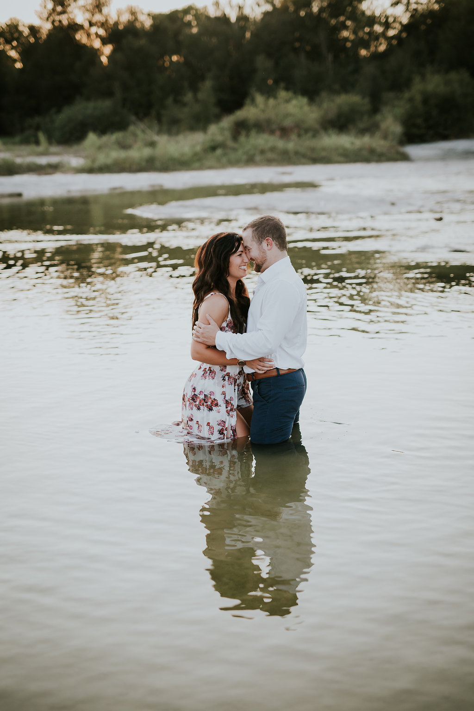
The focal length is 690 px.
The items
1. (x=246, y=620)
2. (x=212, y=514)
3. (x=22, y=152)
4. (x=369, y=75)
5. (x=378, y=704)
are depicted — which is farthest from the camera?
(x=369, y=75)

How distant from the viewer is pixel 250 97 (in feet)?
148

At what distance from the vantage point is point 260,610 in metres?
3.04

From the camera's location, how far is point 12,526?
3.88 m

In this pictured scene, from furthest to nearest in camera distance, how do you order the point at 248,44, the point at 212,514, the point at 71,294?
the point at 248,44 > the point at 71,294 > the point at 212,514

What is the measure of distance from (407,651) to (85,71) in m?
61.9

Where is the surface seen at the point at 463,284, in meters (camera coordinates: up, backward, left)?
(0.97, -9.51, -3.11)

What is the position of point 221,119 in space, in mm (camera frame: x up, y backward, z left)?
(16125, -47156, 1058)

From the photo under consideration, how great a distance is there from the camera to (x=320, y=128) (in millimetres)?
36500

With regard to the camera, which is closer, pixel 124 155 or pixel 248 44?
pixel 124 155

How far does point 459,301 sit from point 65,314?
5.00 m

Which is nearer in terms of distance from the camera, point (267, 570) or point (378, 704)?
point (378, 704)

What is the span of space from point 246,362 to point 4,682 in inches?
94.9

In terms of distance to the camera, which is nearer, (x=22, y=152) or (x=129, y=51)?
(x=22, y=152)

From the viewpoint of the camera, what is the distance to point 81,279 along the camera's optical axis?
441 inches

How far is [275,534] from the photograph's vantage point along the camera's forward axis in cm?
368

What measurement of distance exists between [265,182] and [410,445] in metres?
22.2

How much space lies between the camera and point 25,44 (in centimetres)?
6150

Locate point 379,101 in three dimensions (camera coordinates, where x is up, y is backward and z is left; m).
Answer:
(16.28, -44.22, -9.11)

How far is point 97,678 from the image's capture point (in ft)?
8.71

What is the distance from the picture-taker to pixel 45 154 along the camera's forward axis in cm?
3719

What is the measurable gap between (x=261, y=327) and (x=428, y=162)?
28.3m

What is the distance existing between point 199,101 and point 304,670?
48.7 meters
